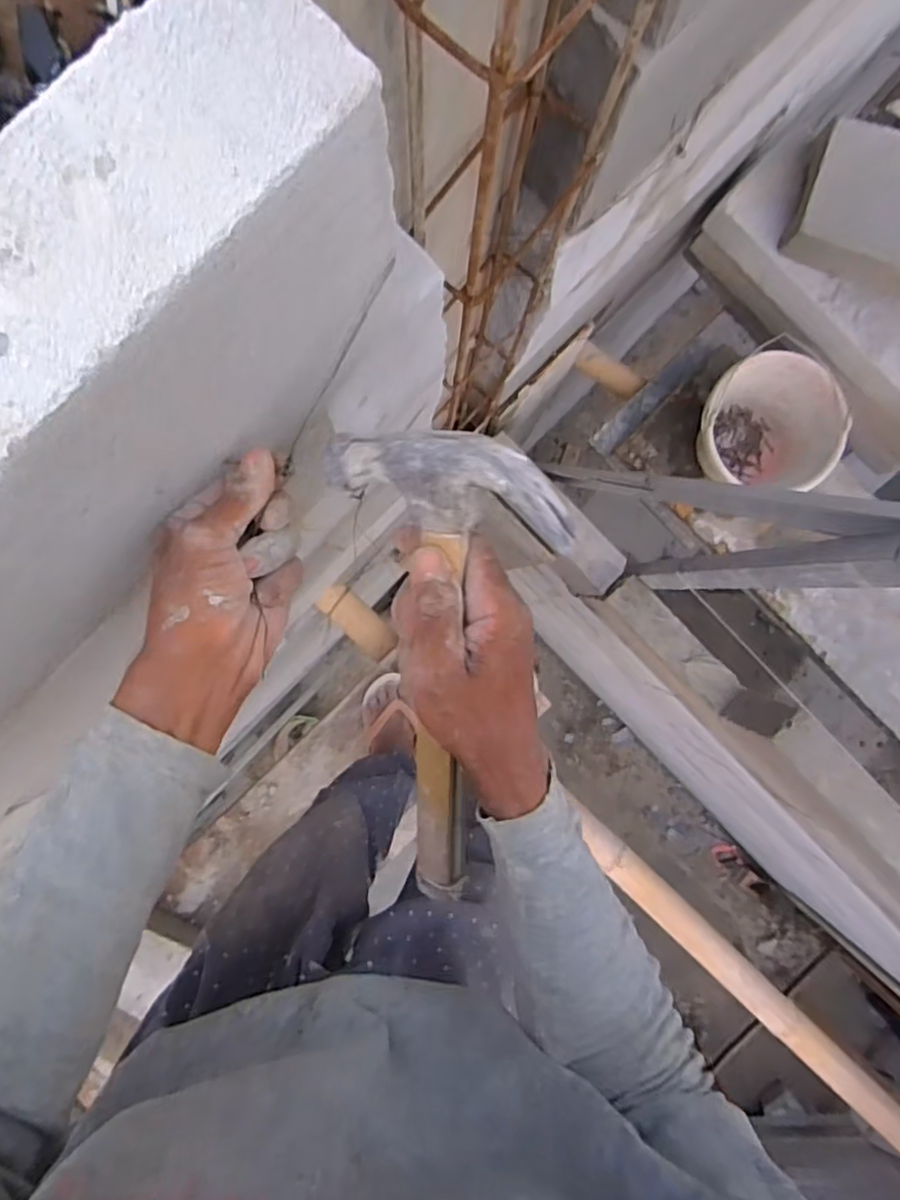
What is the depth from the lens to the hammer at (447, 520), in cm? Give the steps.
Opposite edges: (359, 436), (459, 893)
Real size parallel to the image plane ≈ 26.0 cm
Size in the image = √((459 − 359)² + (893 − 436)²) = 468 px
Focal length ≈ 650 px
Distance = focal length × real size / size in the image = 650 × 26.0 / 468 = 36.1 cm
